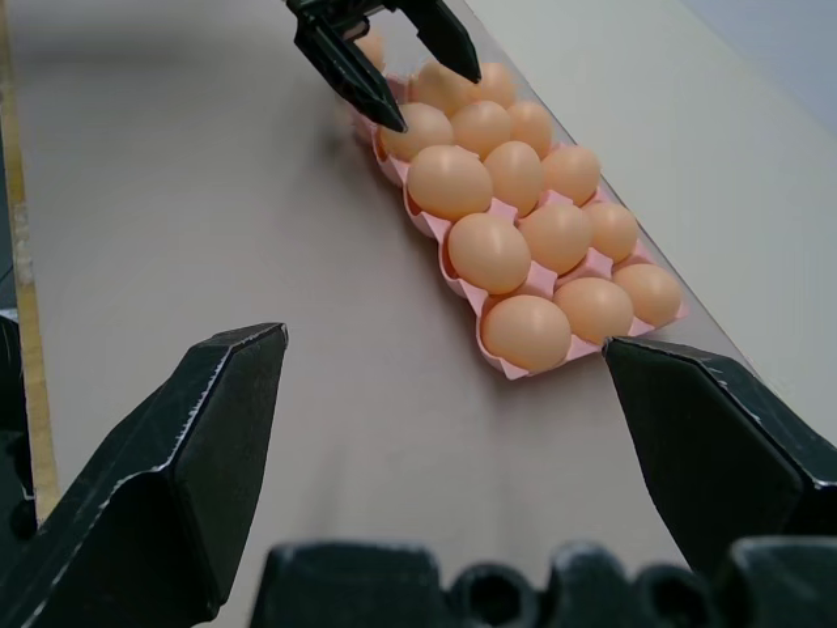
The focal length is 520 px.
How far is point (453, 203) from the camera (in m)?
0.28
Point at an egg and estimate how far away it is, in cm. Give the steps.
Position in the image: (651, 288)
Endpoints: (634, 264), (672, 321)
Size in the image = sqrt((672 - 634)^2 + (321 - 264)^2) = 69 px
True size: about 3.9 cm
Depth = focal length * true size / size in the image = 520 * 3.9 / 69 = 29.4 cm
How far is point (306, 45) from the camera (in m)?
0.28
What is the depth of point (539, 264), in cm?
28.7
